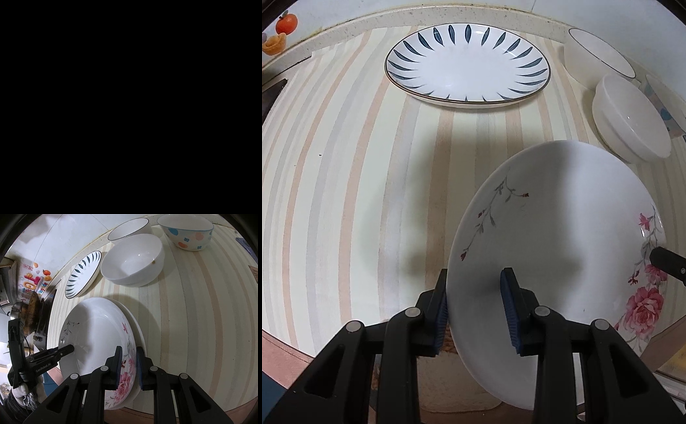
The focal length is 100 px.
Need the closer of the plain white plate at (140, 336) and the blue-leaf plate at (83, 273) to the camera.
The plain white plate.
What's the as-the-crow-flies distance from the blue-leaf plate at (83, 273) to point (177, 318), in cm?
33 centimetres.
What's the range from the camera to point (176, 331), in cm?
12 centimetres.
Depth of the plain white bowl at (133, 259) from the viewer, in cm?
18 centimetres.
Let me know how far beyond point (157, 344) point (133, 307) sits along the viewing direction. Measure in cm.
3 centimetres.
